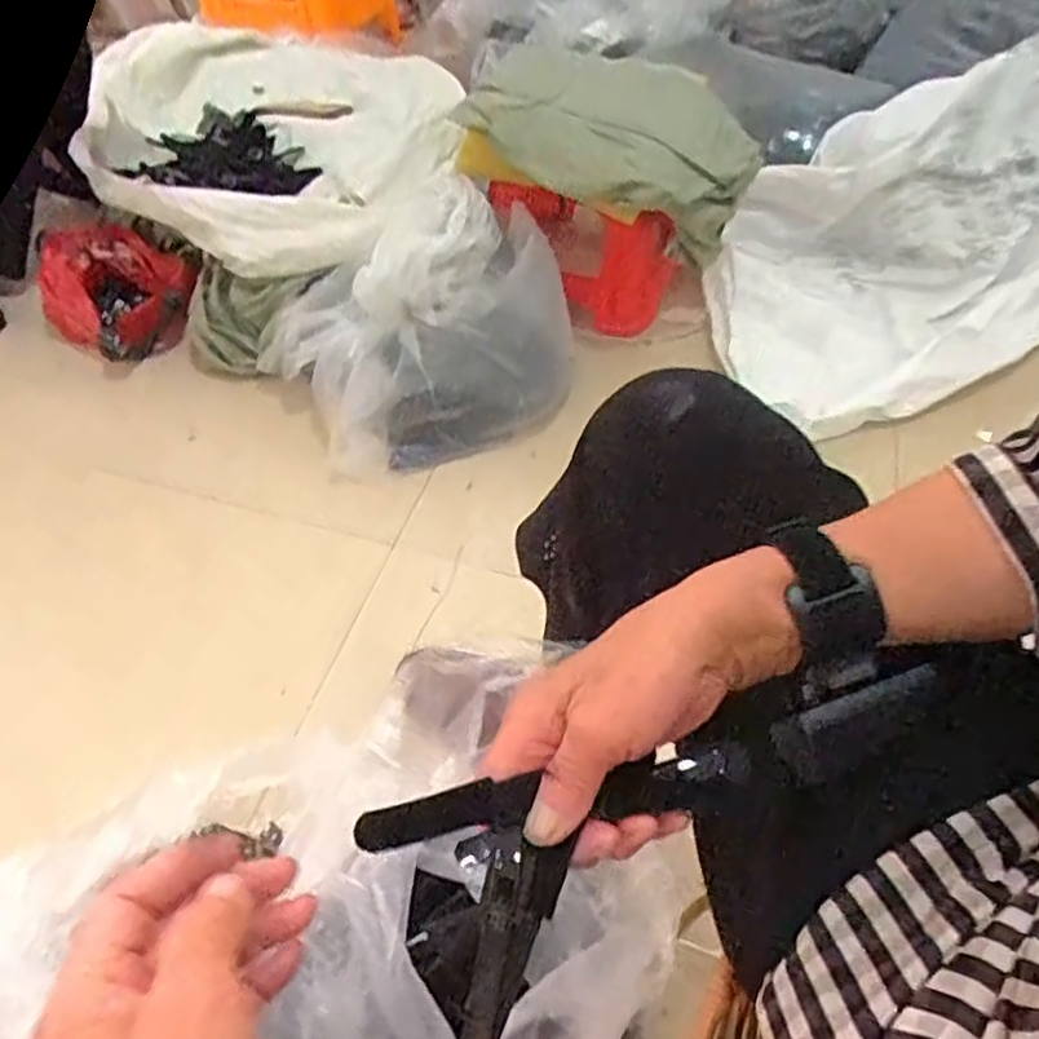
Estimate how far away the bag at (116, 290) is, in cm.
122.1
